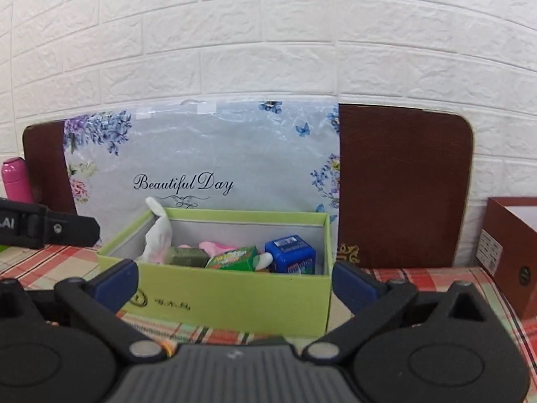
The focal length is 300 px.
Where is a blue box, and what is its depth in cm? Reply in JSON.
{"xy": [290, 255], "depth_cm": 38.4}
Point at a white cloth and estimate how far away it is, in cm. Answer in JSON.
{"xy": [157, 236], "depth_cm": 42.2}
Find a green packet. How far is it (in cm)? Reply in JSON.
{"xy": [234, 258], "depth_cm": 36.0}
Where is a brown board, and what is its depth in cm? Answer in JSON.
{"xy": [400, 185], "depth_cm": 38.5}
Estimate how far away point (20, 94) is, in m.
0.551
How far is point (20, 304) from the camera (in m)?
0.064
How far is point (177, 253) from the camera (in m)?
0.389
